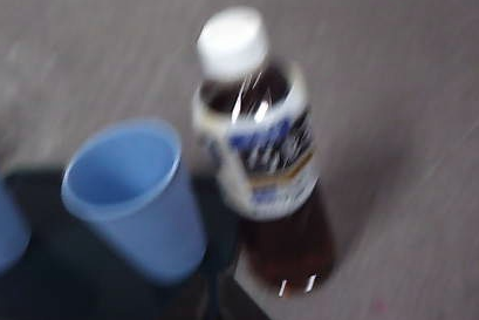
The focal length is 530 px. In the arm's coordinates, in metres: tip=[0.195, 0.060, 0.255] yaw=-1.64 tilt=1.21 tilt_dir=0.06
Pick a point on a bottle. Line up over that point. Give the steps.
Bottle: pixel (251, 110)
Spot straight below the gripper: below the image
Offset right in the image ≈ 0.004 m
Offset up in the image ≈ 0.129 m
Image right, in the arm's axes = (cos(yaw), sin(yaw)) = (cos(-1.64), sin(-1.64)) = (-0.069, -0.998)
Image up, in the arm's axes = (-sin(yaw), cos(yaw)) = (0.998, -0.069)
Move = offset right × image right + offset up × image up = 0.004 × (-0.069, -0.998) + 0.129 × (0.998, -0.069) = (0.128, -0.013) m
Target = tip + move = (0.195, 0.060) + (0.128, -0.013) = (0.323, 0.047) m
Length of the move = √(0.128² + (-0.013)²) = 0.129 m
Lined up to begin with (within 0.02 m)? 0.129 ≥ 0.02, so no
